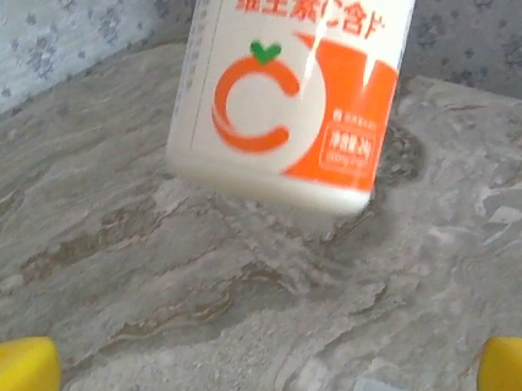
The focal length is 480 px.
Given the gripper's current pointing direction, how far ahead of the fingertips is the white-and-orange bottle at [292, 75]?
13 millimeters
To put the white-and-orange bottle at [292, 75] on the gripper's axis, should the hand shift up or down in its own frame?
up
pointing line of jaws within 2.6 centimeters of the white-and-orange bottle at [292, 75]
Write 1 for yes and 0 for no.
0
